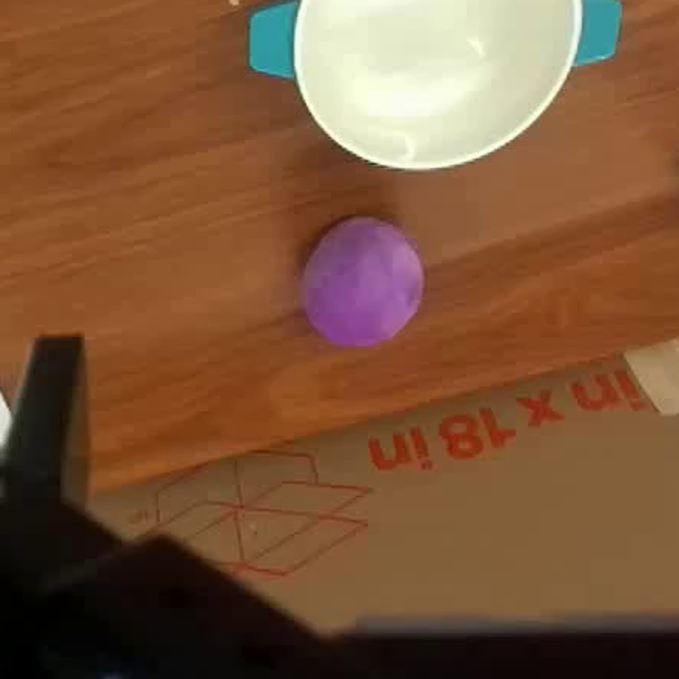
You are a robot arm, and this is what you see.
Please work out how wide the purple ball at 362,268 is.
About 6.3 cm
